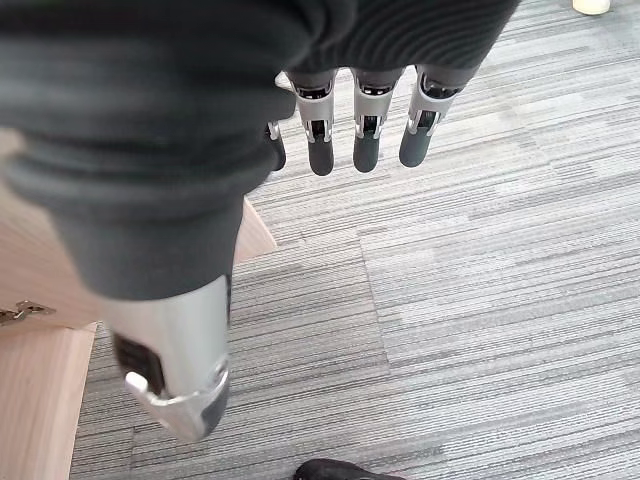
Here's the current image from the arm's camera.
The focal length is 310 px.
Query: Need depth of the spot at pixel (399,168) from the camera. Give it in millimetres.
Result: 696 mm
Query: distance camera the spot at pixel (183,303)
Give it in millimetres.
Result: 63 mm
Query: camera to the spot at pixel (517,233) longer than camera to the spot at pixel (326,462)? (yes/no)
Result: yes
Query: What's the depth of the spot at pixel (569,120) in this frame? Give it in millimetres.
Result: 685 mm
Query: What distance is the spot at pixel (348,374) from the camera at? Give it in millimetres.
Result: 536 mm
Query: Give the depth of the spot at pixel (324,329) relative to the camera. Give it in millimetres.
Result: 572 mm
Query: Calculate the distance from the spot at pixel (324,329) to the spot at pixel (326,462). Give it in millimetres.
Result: 201 mm
